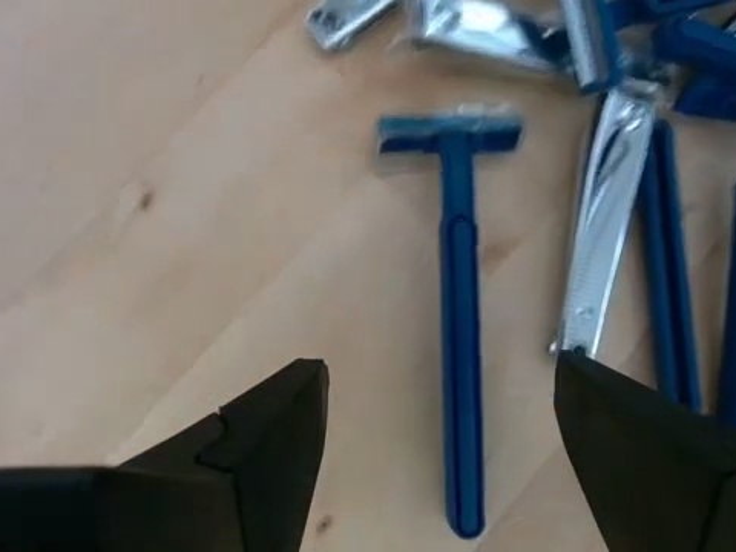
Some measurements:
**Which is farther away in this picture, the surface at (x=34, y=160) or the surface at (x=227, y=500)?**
The surface at (x=34, y=160).

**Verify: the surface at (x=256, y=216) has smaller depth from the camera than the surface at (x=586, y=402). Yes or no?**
No.

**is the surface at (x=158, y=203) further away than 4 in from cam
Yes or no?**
Yes.

